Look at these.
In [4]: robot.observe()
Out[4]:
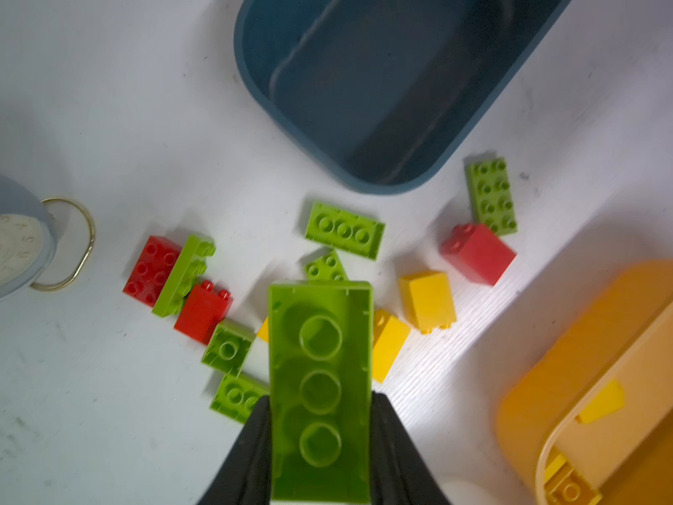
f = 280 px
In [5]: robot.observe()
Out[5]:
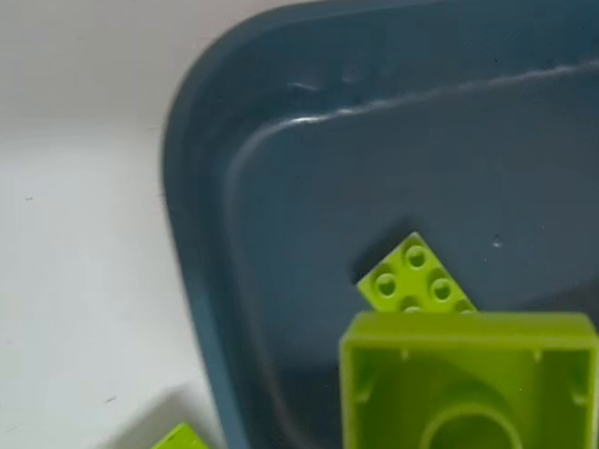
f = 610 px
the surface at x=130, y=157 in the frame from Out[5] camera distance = 10.1 inches
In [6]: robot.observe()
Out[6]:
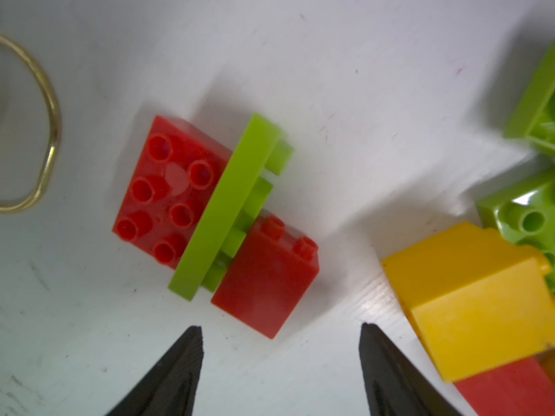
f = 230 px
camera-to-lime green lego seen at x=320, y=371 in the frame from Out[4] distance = 3.4 inches
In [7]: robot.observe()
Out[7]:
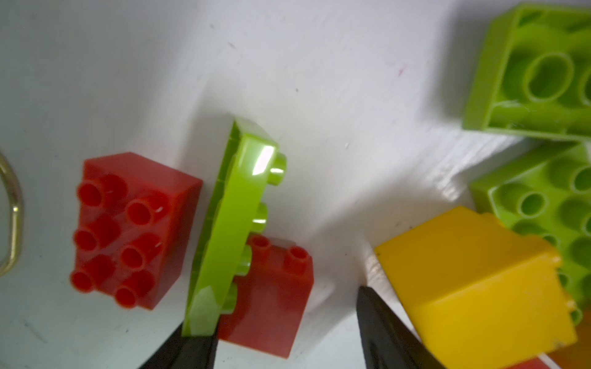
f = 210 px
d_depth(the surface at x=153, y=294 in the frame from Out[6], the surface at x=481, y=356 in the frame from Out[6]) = 1.9 inches
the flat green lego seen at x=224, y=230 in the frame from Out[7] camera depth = 2.2 inches
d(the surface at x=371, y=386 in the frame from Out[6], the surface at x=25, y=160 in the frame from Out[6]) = 6.9 inches
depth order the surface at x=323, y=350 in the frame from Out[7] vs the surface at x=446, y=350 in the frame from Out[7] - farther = The surface at x=323, y=350 in the frame from Out[7]
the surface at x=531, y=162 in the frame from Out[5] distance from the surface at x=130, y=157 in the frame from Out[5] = 6.4 inches
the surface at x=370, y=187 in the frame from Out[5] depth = 10.1 inches
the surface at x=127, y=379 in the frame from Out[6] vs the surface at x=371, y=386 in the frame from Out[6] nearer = The surface at x=371, y=386 in the frame from Out[6]
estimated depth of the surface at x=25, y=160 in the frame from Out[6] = 4.4 inches
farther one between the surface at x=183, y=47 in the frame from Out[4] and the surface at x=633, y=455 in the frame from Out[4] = The surface at x=633, y=455 in the frame from Out[4]
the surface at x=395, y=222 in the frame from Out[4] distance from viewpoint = 10.0 inches
